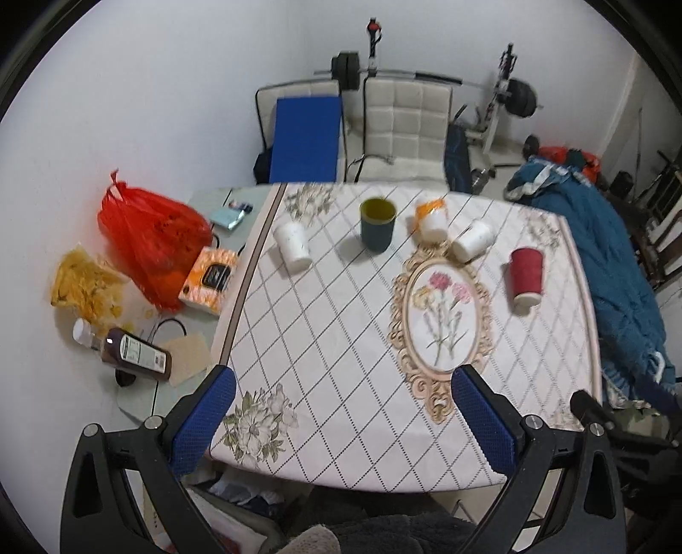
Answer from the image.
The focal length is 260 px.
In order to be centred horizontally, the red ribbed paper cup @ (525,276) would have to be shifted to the left.
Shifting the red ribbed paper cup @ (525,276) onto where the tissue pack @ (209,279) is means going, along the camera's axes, 0.649 m to the left, 0.007 m down and 0.052 m forward.
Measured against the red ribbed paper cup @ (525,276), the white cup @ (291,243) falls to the left in the image.
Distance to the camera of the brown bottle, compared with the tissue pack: closer.
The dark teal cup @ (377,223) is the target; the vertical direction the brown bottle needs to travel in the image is up.
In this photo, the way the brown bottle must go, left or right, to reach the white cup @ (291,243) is right.
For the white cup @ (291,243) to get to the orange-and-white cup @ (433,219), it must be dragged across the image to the right.
